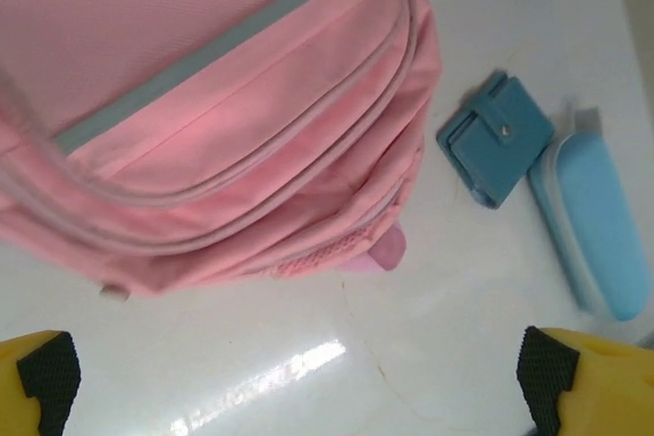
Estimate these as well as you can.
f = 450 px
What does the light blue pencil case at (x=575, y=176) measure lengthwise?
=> About 7.0 in.
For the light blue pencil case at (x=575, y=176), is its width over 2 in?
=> Yes.
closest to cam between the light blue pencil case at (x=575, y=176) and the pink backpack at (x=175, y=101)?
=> The pink backpack.
